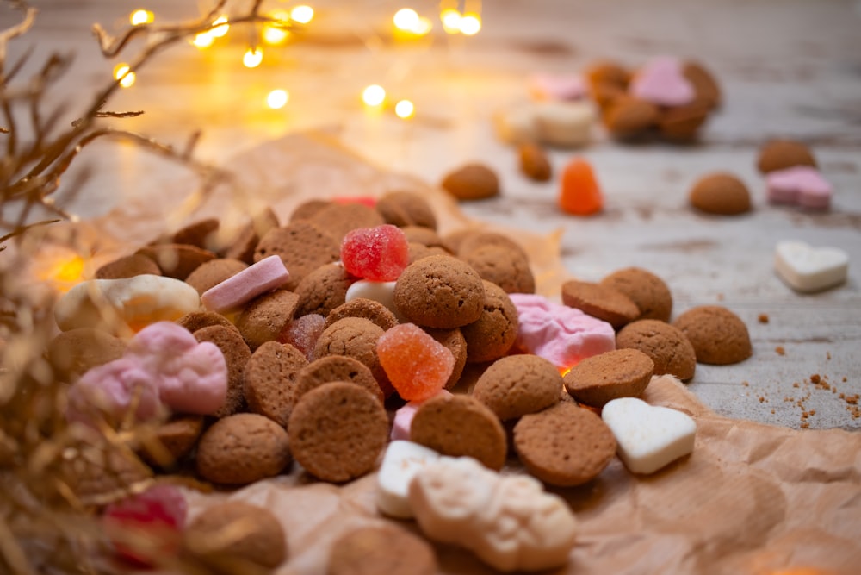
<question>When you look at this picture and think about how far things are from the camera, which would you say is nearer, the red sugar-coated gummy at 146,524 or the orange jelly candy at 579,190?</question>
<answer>The nearer one is the red sugar-coated gummy.</answer>
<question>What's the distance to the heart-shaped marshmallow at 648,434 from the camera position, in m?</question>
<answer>It's about 0.279 m away.</answer>
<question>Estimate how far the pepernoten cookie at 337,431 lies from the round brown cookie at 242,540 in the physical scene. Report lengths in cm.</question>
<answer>The distance is about 3.6 cm.</answer>
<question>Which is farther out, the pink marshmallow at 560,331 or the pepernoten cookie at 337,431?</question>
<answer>The pink marshmallow lies farther out.</answer>
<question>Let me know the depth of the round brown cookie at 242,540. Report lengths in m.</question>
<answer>I'd say 0.246 m.</answer>
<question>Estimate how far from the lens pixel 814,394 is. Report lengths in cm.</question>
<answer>Somewhere near 31.5 cm.</answer>
